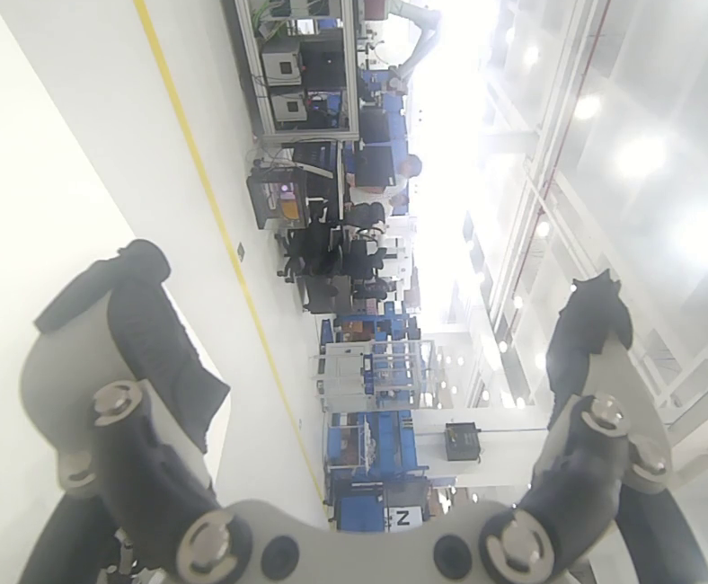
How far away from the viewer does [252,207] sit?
3406 mm

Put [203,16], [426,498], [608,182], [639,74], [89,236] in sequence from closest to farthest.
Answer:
[89,236], [203,16], [639,74], [608,182], [426,498]

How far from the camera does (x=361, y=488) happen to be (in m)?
6.61

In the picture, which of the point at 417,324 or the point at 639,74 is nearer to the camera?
the point at 639,74

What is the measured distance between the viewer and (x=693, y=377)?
5.00 metres

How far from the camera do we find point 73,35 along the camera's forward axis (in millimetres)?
1450

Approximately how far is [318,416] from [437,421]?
241.6cm

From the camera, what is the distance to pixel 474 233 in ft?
24.00

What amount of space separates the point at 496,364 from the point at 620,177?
13.301 ft

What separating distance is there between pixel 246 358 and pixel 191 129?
169.8 cm

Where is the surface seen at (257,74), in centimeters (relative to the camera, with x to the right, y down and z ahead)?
(-74.2, -171.6, 310.7)

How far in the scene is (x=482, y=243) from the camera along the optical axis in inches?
290.44

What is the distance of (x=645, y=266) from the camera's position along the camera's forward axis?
5.15 m

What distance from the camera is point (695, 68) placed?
3.90 m

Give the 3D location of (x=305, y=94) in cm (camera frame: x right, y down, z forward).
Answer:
(-39.5, -166.2, 330.6)

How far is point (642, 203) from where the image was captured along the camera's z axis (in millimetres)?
4948

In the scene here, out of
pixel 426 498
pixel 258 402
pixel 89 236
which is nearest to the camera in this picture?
pixel 89 236

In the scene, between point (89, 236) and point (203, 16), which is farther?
point (203, 16)

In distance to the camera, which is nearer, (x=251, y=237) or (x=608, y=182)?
(x=251, y=237)

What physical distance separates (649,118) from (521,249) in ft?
9.73

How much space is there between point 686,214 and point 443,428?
5.04 m

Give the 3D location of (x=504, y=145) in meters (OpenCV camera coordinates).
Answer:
(2.511, -2.439, 6.346)

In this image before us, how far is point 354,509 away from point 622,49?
7503 mm
